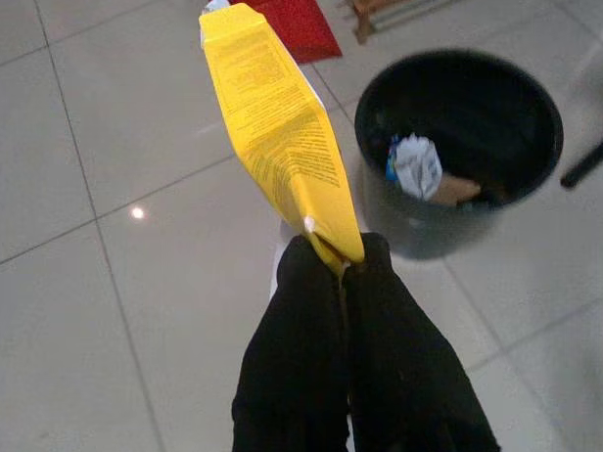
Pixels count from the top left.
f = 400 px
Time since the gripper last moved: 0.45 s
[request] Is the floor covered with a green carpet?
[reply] No, it isn't.
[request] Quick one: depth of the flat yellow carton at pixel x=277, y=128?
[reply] Close to 121 mm.
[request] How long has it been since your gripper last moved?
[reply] My gripper last moved 0.45 s ago.
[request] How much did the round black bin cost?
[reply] I can't tell the bin's price from a photo.
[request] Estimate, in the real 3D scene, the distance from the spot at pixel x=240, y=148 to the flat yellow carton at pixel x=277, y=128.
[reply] It's about 14 mm.
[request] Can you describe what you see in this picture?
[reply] My black gripper is holding a flattened yellow carton with printed text above a shiny light tiled floor, beside a dark round bin with some crumpled rubbish in it.
